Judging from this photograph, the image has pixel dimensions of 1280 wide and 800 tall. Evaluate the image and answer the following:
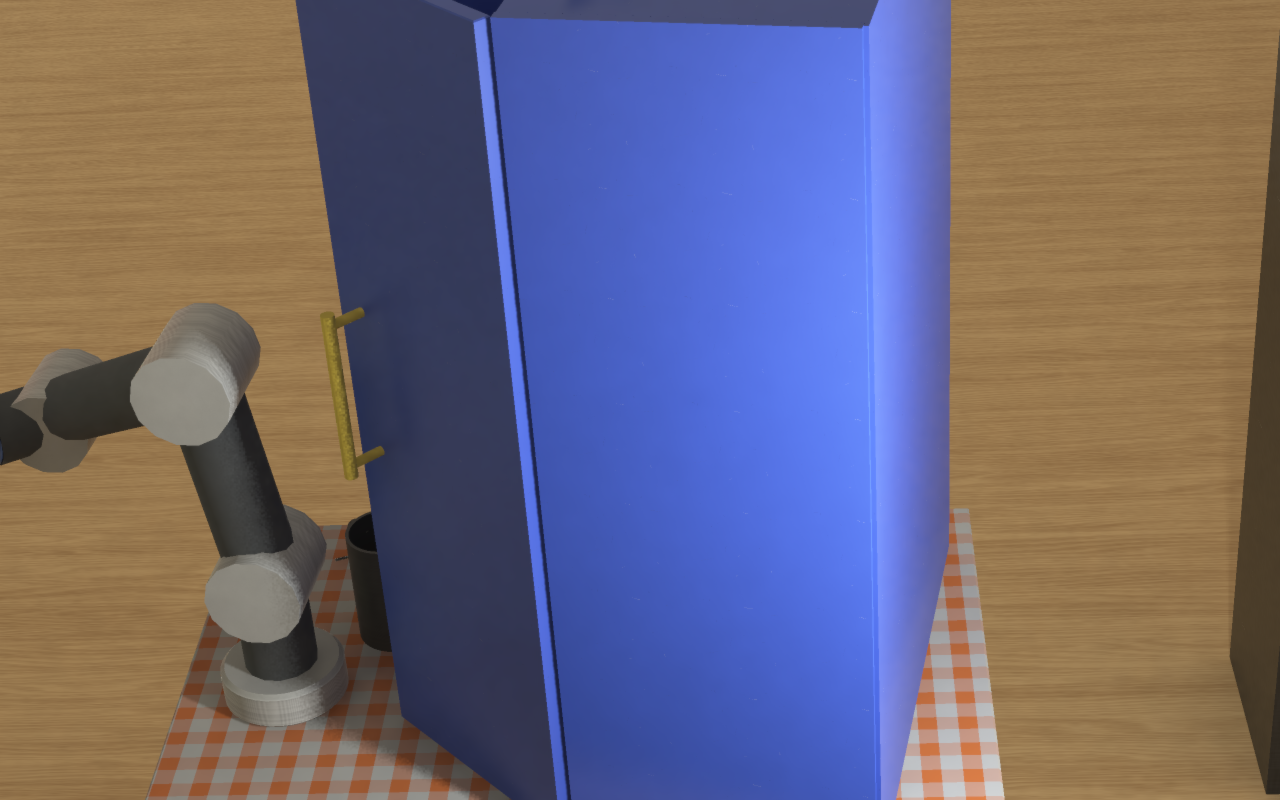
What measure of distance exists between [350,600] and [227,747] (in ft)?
0.72

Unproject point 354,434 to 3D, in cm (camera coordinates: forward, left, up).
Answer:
(423.3, 50.7, -6.1)

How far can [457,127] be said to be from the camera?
1591mm

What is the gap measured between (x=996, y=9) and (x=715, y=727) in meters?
4.15

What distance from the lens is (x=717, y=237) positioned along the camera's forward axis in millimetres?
1576

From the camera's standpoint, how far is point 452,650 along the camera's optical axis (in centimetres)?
190.4

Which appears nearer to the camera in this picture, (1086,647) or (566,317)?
(566,317)

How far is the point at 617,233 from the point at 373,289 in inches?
10.12

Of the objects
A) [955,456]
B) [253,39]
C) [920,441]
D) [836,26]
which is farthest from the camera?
[253,39]

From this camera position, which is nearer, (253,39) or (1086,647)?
(1086,647)

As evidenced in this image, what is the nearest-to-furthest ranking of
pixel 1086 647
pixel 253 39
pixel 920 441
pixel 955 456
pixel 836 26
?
1. pixel 836 26
2. pixel 920 441
3. pixel 1086 647
4. pixel 955 456
5. pixel 253 39

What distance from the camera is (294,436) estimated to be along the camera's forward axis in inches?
166.96

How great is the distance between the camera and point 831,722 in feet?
5.80

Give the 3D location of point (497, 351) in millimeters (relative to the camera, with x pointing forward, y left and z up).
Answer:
(1666, 99, 34)

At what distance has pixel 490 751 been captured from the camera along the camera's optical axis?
192.2cm

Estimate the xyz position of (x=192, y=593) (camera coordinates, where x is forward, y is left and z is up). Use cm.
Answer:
(384.8, 72.2, -31.2)

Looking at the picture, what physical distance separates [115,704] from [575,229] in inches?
87.64

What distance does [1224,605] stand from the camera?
364.4cm

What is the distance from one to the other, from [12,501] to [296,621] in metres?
2.29

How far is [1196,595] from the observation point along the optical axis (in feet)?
12.04

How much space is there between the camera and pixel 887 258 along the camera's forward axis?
1636mm

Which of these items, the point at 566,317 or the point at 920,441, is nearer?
the point at 566,317

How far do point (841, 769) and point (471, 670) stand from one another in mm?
309
